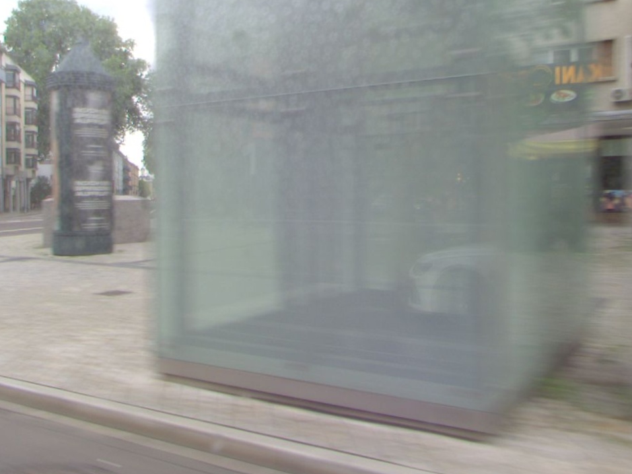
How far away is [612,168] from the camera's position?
2766 cm

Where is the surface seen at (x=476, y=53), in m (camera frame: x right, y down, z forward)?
(0.94, -1.03, 3.82)

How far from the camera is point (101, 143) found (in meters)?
16.6

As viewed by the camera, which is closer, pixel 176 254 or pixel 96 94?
pixel 176 254

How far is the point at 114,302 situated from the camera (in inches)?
391

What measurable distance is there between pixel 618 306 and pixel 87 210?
40.7 feet

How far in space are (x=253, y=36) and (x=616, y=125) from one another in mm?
20378

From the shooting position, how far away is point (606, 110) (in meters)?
23.4

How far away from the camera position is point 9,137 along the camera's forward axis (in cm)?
6816

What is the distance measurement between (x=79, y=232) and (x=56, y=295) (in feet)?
20.0

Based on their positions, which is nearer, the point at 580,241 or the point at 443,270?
the point at 443,270

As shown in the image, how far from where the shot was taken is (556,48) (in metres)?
5.11

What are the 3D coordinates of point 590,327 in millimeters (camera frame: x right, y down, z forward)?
(2741, 862, 6652)

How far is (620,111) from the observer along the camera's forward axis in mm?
23089

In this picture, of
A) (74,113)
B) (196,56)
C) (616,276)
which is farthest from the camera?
(74,113)

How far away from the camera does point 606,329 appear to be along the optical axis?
24.9 feet

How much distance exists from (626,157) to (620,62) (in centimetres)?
323

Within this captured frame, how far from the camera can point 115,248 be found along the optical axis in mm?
17792

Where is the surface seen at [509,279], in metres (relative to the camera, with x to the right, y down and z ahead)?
(1.18, 0.25, 4.04)

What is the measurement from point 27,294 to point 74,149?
6.51 meters

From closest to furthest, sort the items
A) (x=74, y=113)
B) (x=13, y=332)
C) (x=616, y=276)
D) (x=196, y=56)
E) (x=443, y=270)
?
(x=443, y=270) < (x=196, y=56) < (x=13, y=332) < (x=616, y=276) < (x=74, y=113)

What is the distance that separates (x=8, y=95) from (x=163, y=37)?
70.8 meters

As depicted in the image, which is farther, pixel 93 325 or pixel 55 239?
pixel 55 239
